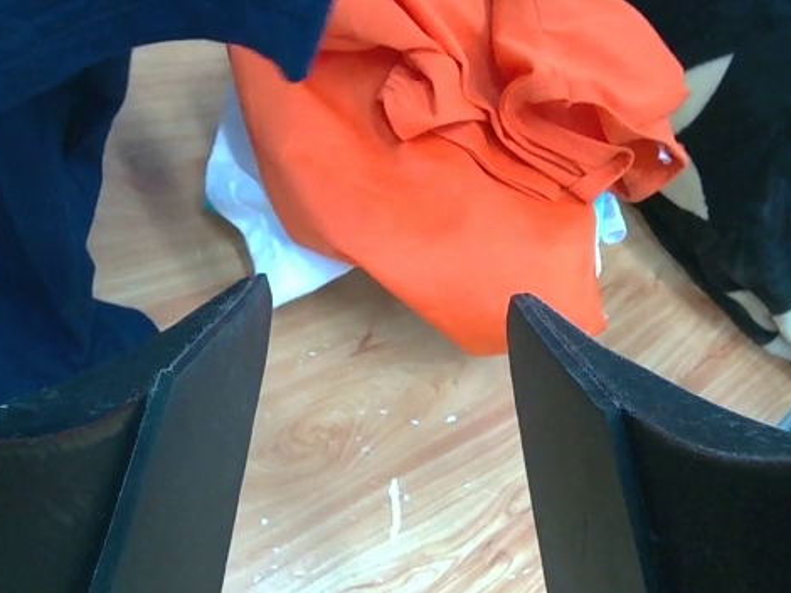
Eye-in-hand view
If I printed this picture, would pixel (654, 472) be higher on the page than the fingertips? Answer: no
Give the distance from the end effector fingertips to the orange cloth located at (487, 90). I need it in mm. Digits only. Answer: 266
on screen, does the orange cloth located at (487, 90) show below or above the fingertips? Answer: above
